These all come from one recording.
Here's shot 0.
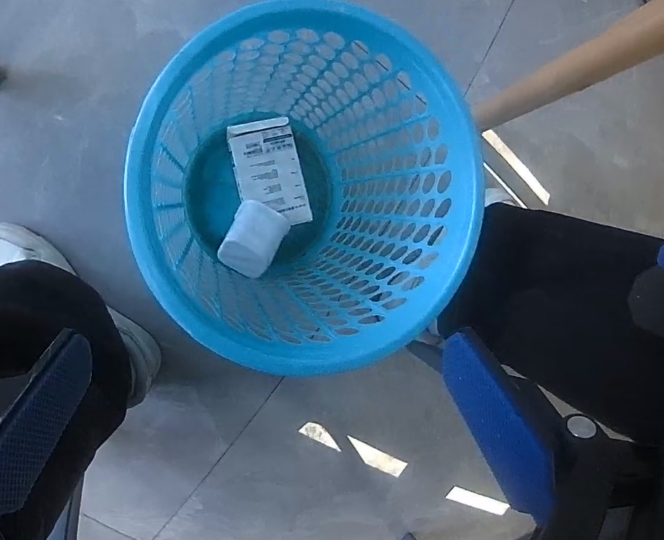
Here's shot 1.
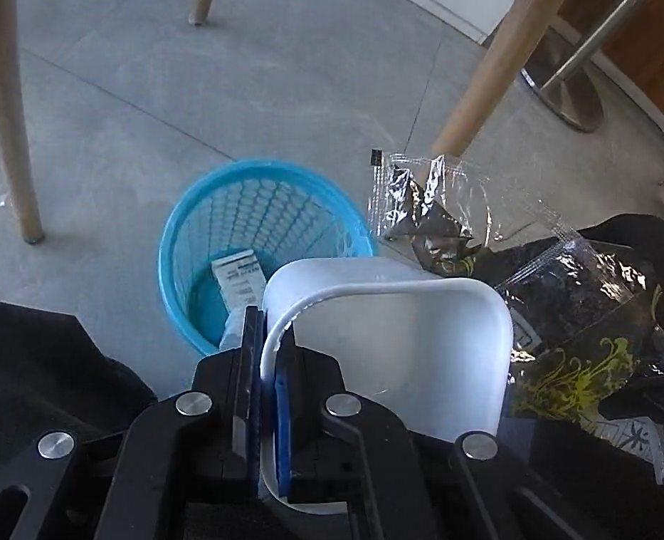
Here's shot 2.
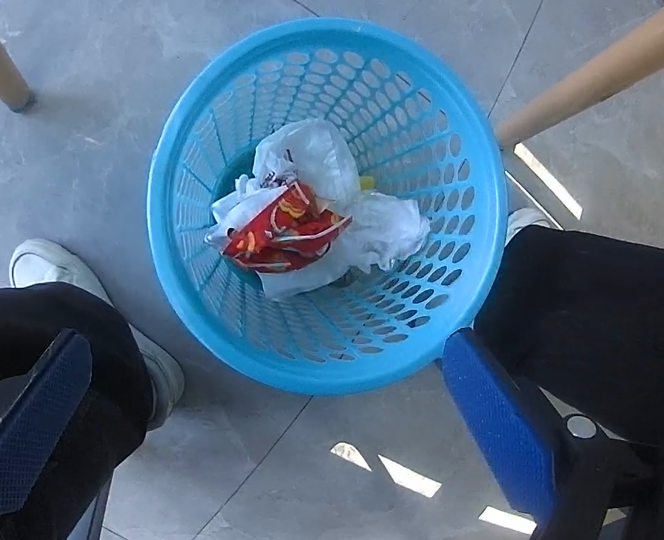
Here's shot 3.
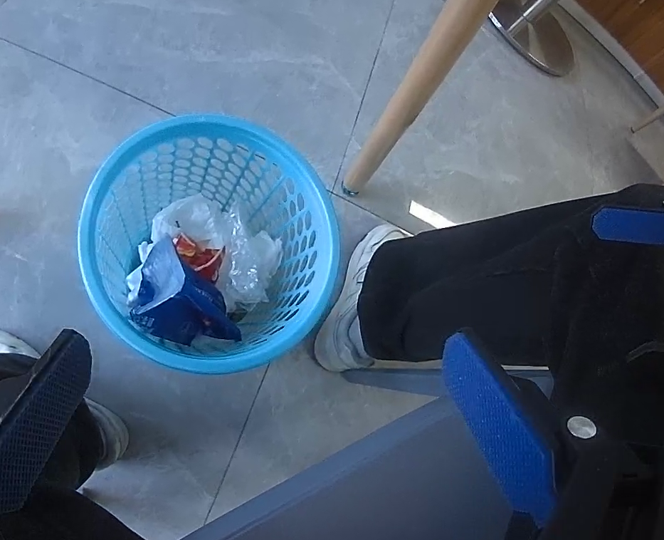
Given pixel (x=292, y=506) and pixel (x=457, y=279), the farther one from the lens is pixel (x=457, y=279).
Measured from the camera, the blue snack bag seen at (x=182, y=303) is 43 cm away.
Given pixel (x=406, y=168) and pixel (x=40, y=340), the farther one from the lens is pixel (x=406, y=168).
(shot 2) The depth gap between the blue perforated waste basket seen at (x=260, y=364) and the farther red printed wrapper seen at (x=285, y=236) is 8 cm.
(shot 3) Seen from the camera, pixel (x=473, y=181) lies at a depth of 94 cm.
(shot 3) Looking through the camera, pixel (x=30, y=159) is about 57 cm away.
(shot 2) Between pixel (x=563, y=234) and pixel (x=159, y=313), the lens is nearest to pixel (x=563, y=234).
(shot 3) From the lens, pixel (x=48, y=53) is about 61 cm away.
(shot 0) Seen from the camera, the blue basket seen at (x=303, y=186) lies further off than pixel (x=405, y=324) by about 18 cm.
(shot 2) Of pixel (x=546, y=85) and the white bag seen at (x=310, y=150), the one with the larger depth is pixel (x=546, y=85).
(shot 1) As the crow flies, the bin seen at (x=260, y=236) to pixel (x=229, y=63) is 46 cm.
